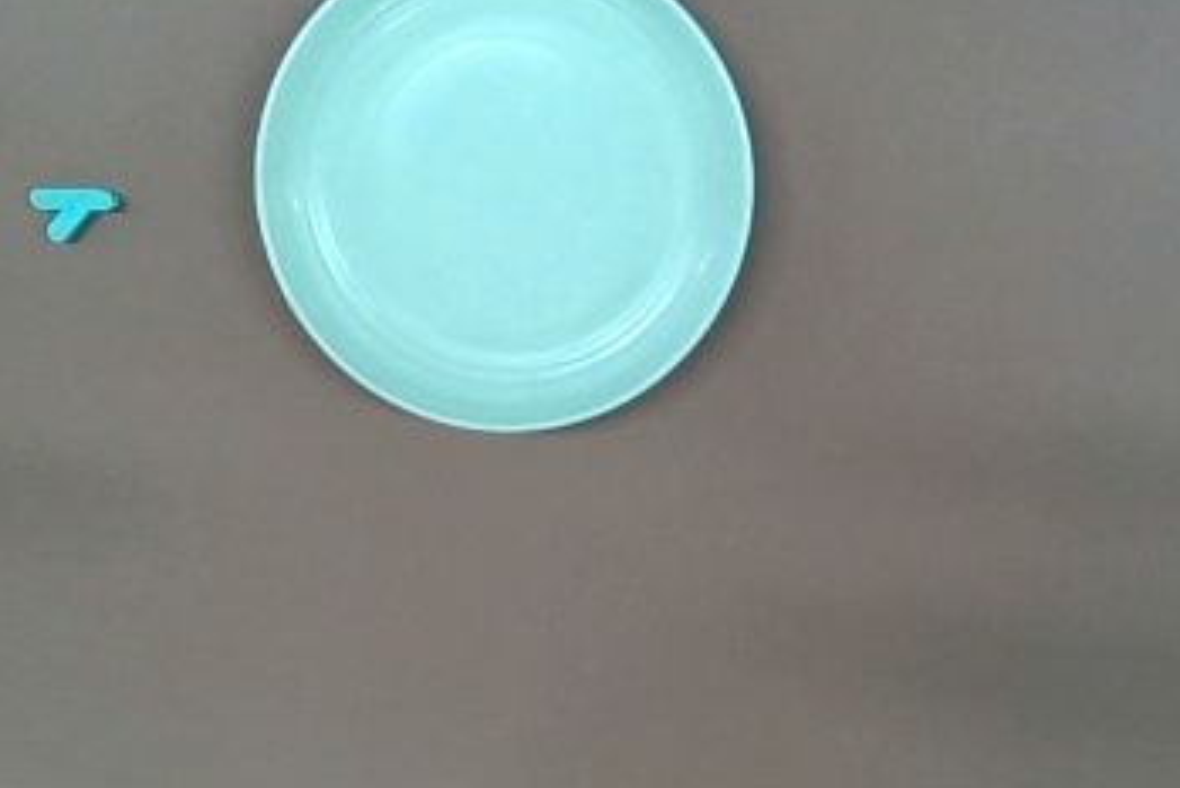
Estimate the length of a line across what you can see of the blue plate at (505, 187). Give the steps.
Real size ≈ 19.8 cm
Edges: (258, 180), (752, 180)
Size in the image = 752 - 258 = 494 px
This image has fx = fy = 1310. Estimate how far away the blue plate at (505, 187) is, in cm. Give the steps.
Depth = focal length · real size / size in the image = 1310 · 19.8 / 494 = 52.5 cm
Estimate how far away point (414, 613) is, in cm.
59.6
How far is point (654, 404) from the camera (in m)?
0.567
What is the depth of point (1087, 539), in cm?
57.6
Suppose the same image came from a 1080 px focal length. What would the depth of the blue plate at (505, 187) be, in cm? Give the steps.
Depth = focal length · real size / size in the image = 1080 · 19.8 / 494 = 43.3 cm
